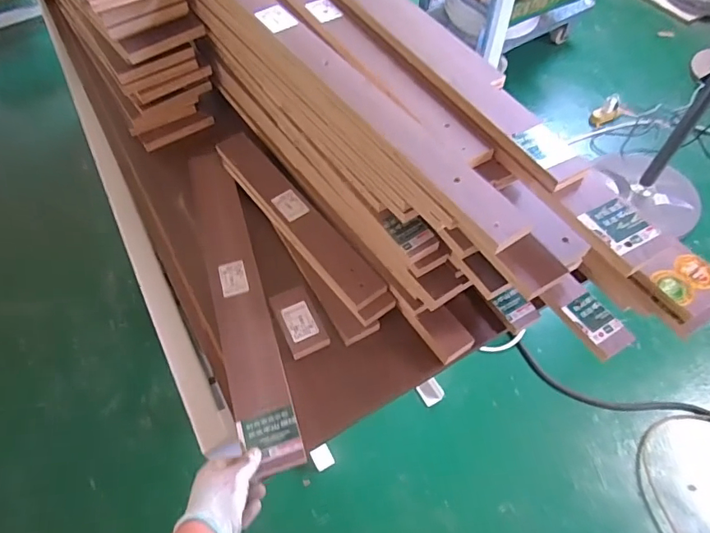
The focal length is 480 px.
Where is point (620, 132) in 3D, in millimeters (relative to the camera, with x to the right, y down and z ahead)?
(1278, -649, 2361)

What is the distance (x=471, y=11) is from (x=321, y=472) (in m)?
2.29

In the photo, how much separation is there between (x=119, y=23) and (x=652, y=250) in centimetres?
89.8

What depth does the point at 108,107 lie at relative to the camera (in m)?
1.06

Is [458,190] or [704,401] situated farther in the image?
[704,401]

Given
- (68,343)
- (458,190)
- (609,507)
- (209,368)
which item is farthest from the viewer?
(68,343)

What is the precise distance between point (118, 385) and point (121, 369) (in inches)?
2.07

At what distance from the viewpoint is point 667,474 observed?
54.78 inches

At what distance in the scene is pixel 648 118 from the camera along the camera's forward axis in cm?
240.8

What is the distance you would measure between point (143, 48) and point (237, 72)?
0.573ft

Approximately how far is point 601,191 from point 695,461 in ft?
3.54

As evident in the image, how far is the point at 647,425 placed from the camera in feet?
4.77

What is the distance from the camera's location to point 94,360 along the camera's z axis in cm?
151.0

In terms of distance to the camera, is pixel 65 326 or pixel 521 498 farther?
pixel 65 326

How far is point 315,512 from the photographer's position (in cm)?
131.5

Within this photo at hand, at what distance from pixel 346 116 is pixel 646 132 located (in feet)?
7.41

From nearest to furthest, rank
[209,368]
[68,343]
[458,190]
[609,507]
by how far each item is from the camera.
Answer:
[458,190]
[209,368]
[609,507]
[68,343]

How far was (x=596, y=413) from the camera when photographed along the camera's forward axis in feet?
4.84

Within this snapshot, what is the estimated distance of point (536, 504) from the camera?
1.34m

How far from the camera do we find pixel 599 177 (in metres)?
2.11

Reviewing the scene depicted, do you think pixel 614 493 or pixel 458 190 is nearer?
pixel 458 190

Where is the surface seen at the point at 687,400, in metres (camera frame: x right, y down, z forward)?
(1.023, 0.412, 1.511)

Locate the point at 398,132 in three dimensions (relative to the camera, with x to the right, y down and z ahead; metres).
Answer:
(0.050, -0.156, 0.564)
